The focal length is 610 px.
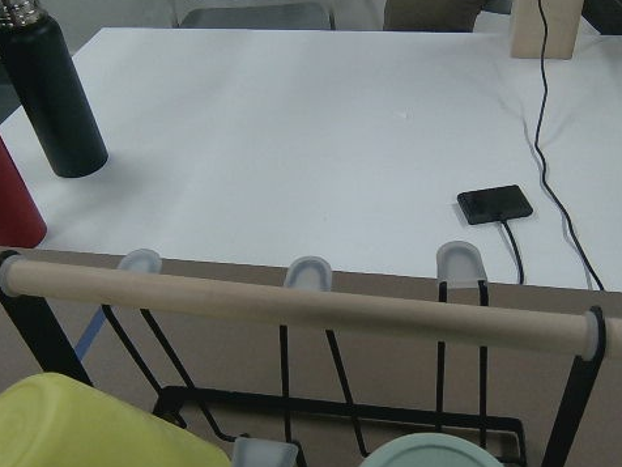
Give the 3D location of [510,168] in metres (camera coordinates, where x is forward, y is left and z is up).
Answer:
(0.735, -0.244, 0.080)

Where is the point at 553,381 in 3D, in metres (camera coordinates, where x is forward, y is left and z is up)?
(0.384, -0.159, -0.097)

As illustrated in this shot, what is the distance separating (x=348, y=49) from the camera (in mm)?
1020

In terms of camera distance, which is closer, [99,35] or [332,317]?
[332,317]

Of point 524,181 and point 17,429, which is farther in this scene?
point 524,181

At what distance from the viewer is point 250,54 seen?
1.032 meters

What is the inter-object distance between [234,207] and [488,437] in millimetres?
444

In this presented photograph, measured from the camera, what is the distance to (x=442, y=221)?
67.2 cm

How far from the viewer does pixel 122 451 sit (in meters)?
0.212

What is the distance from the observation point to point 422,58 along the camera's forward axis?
97.5 cm

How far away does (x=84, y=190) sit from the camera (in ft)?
2.545

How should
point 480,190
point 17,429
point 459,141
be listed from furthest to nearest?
point 459,141 → point 480,190 → point 17,429

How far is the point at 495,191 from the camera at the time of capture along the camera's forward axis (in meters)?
0.682

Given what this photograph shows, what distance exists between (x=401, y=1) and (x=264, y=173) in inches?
20.36

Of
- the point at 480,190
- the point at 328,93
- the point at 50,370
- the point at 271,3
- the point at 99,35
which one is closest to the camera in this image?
the point at 50,370

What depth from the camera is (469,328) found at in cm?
20.5

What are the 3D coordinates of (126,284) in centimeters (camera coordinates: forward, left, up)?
(23.3, 6.9, -1.9)

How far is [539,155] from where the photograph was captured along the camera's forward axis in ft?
2.465

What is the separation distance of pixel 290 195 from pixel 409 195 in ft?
0.464

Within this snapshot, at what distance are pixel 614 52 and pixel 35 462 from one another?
99.7 cm

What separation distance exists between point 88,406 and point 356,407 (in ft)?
0.647

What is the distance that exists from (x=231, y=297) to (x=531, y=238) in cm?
49.2
